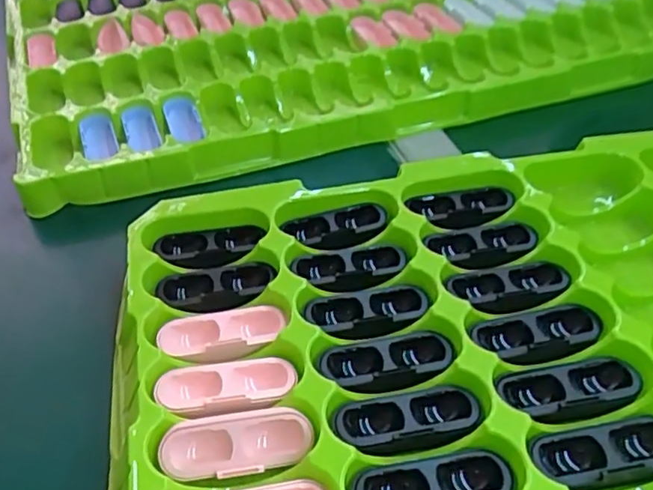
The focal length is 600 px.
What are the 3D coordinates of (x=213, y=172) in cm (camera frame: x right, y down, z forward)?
(-7.9, -5.0, 40.1)

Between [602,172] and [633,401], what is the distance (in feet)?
0.538

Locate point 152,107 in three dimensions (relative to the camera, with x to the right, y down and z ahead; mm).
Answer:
(-131, -103, 433)

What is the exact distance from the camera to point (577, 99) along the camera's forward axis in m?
0.486

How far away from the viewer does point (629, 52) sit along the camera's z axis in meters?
0.491

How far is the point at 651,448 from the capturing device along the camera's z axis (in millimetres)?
268

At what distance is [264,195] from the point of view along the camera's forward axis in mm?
348

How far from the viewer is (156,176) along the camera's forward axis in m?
0.386

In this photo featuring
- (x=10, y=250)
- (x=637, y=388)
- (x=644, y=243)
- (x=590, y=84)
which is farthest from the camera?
(x=590, y=84)

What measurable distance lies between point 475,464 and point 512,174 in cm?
17.7

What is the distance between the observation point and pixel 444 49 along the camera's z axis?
50.3cm

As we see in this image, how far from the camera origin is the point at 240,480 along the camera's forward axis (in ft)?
0.816

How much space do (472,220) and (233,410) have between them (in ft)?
0.595

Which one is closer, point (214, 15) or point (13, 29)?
point (13, 29)

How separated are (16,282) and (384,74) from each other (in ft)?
1.045

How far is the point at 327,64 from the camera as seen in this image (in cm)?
48.1

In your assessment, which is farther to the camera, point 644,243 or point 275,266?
point 644,243

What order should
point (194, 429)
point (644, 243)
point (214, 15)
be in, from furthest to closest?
point (214, 15) > point (644, 243) > point (194, 429)

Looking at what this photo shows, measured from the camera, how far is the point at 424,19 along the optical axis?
55.5 cm

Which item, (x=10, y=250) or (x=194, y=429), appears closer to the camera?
(x=194, y=429)

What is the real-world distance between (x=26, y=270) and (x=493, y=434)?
31.6 centimetres

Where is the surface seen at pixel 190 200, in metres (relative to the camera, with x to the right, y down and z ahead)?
(-0.081, -0.027, 0.346)

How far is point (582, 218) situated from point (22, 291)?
1.206 feet
